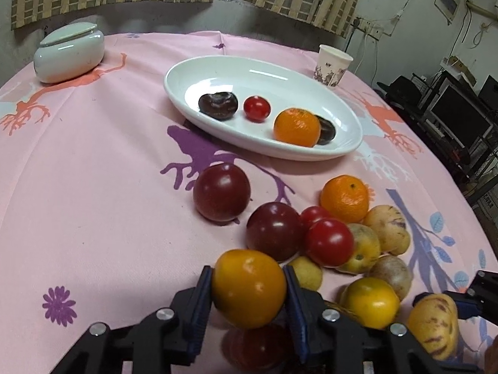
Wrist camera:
1. If a strip of tape covers one side edge of the picture far enough to hide the orange at pixel (248, 280) but not the paper cup, which edge is it on: right or left?
Left.
2. Would the paper cup be in the half of this photo touching the neighbouring image if the neighbour went on the left?
No.
